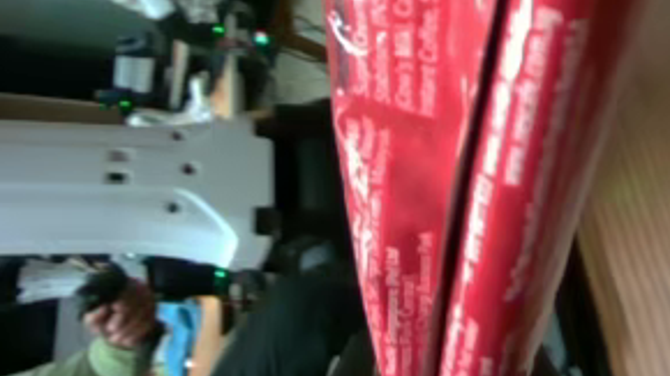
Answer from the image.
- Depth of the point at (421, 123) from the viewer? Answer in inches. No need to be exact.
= 2
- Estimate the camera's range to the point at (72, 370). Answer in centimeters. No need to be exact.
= 131
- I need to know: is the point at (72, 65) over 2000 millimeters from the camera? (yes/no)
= yes
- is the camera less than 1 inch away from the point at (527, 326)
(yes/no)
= no
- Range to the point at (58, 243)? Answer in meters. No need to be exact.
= 0.33
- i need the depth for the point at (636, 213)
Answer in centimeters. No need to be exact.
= 36
